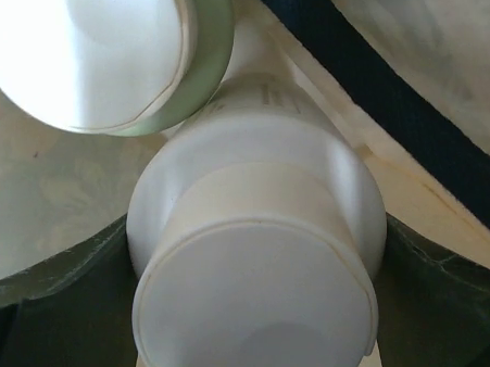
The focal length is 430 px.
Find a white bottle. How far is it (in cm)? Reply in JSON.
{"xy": [255, 224], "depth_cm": 8.0}
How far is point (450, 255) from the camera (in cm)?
9.5
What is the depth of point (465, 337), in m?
0.069
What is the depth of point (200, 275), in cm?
8.0
